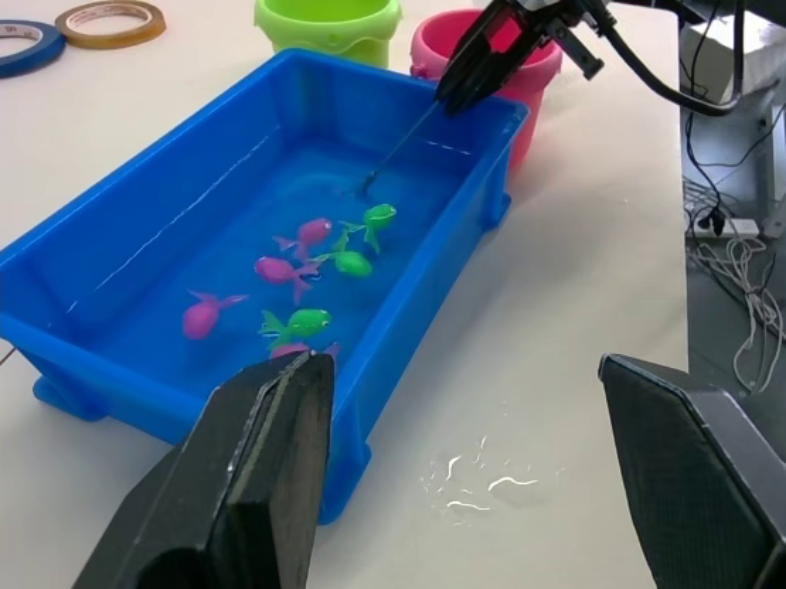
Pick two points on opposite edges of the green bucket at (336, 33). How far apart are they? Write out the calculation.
Physical size: about 9.6 cm
Opposite edges: (266, 33), (393, 33)
Size in pixels = 393 - 266 = 127 px
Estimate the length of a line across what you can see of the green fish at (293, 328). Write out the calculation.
Physical size: about 3.7 cm
Opposite edges: (259, 330), (324, 327)
Size in pixels = sqrt((324 - 259)^2 + (330 - 327)^2) = 65 px
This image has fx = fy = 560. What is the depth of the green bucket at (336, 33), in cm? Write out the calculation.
Depth = focal length * physical size / size in pixels = 560 * 9.6 / 127 = 42.3 cm
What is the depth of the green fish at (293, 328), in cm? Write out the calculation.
Depth = focal length * physical size / size in pixels = 560 * 3.7 / 65 = 31.9 cm
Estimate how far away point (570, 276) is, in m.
0.393
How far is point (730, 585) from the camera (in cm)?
6.1
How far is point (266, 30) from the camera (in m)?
0.425
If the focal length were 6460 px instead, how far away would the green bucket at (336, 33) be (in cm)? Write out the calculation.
Depth = focal length * physical size / size in pixels = 6460 * 9.6 / 127 = 488.3 cm
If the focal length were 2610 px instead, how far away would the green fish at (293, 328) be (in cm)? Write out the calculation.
Depth = focal length * physical size / size in pixels = 2610 * 3.7 / 65 = 148.6 cm
